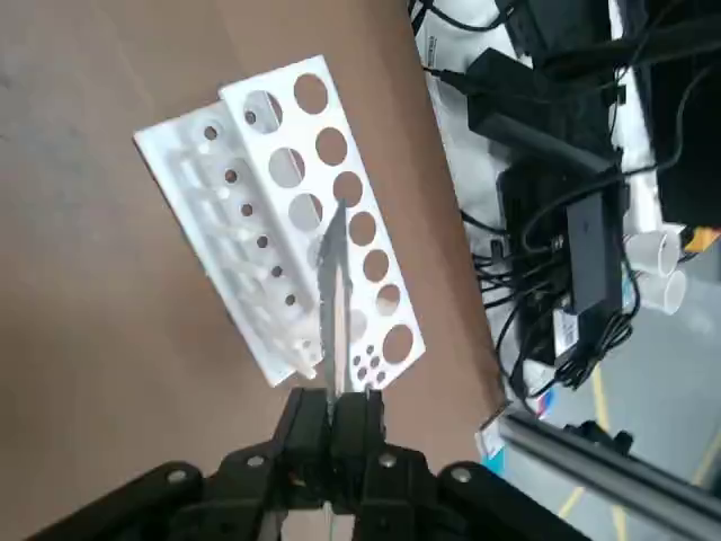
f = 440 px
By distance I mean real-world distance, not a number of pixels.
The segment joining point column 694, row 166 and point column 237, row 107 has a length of 58.2 centimeters.
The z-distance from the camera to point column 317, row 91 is 35.9 centimeters.
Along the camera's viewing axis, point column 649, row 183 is 71.1 centimeters out.
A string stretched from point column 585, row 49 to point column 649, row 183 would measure 33.0 centimeters.
